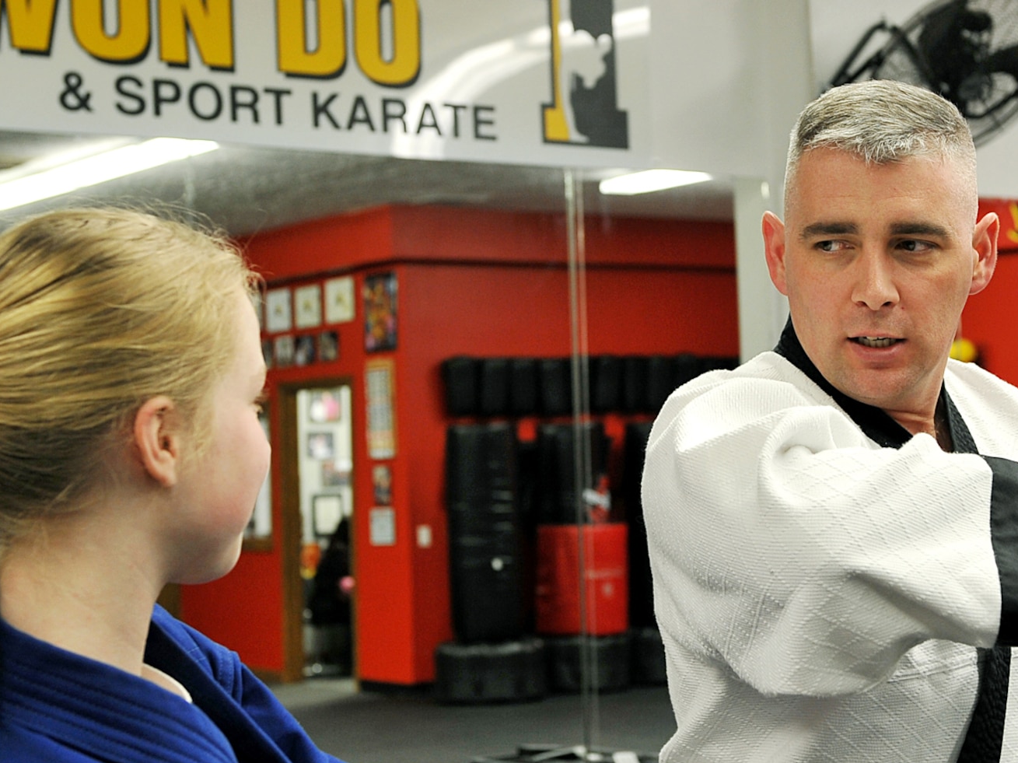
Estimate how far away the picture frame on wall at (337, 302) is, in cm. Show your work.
Endpoints: (339, 276), (340, 323)
Physical size ≈ 25.1 cm
Apparent size = √((340 − 339)² + (323 − 276)²) = 47 px
Focal length ≈ 1490 px
Depth = focal length × physical size / apparent size = 1490 × 25.1 / 47 = 795.7 cm
